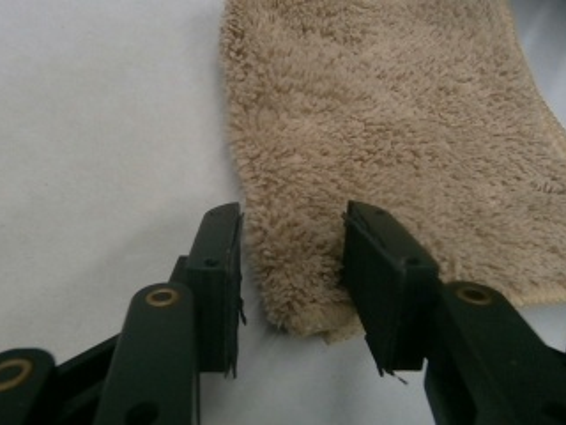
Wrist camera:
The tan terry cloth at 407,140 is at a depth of 13.1 centimeters.
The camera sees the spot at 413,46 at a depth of 15.8 centimeters.
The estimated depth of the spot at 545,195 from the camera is 13.4 centimeters.
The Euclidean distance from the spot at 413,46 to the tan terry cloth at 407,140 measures 5.2 centimeters.
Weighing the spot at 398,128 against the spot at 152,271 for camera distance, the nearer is the spot at 152,271.
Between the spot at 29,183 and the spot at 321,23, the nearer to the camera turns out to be the spot at 29,183.
